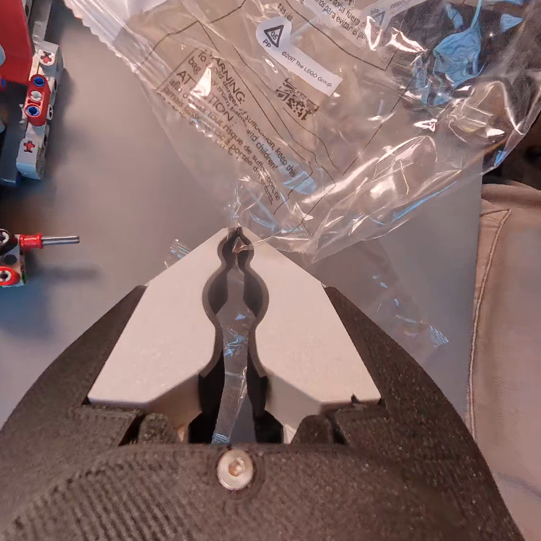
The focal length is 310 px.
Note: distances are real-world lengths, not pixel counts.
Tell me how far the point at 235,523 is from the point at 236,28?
12.6 cm

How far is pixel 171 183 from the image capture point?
178 mm

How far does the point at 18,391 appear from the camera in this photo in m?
0.134

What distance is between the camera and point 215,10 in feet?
0.308

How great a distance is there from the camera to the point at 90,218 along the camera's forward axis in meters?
0.156

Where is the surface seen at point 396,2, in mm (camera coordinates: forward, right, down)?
(100, 39, -86)

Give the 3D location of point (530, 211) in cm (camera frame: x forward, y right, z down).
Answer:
(30.5, 22.9, -5.5)

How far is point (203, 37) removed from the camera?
92 mm

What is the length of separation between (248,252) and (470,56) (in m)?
0.093

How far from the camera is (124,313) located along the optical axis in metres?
0.082

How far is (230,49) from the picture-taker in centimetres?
9.5

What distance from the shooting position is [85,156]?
0.517 ft

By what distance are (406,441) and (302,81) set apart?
0.342ft

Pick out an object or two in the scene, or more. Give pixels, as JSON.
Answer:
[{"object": "clear parts bag", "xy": [287, 99]}]

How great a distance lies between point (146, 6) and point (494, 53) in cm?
10.4
